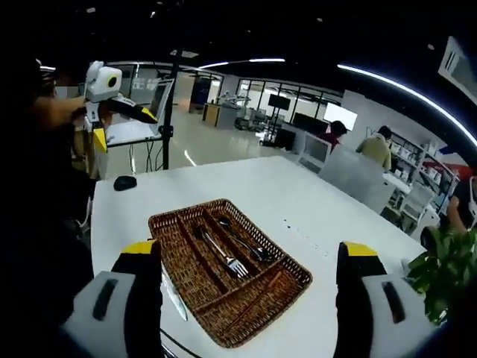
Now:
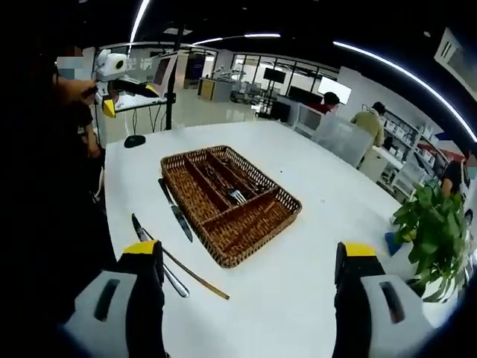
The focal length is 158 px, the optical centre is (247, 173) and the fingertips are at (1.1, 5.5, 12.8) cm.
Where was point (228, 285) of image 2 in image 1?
out of view
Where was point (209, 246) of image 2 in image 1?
[206, 329]
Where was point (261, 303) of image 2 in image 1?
out of view
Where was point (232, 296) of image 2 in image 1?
out of view
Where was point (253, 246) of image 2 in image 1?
[257, 326]
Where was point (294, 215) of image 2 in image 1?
[304, 289]
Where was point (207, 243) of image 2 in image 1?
[204, 326]
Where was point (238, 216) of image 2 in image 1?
[238, 293]
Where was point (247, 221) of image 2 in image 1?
[248, 298]
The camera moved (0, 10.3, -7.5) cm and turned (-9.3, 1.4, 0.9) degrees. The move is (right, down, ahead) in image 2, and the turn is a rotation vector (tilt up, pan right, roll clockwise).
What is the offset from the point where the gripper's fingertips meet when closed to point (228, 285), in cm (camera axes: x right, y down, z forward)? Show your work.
In image 1: out of view, so can't triangulate
Depth by eye: about 23.7 cm
Right of the camera: about -3.6 cm
Down from the camera: about 20.7 cm
Offset = (right, down, depth) - fingertips = (-3.6, 20.7, 23.7) - (1.1, 5.5, 12.8) = (-4.7, 15.2, 10.9) cm
Would the fingertips close on that exact spot? no
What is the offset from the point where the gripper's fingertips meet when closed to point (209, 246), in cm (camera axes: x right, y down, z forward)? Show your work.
In image 1: (206, 329)
Lens distortion: too large to triangulate
Depth by eye: about 27.8 cm
Right of the camera: about -7.5 cm
Down from the camera: about 14.2 cm
Offset = (right, down, depth) - fingertips = (-7.5, 14.2, 27.8) - (1.1, 5.5, 12.8) = (-8.6, 8.7, 15.0) cm
Would the fingertips close on that exact spot? no
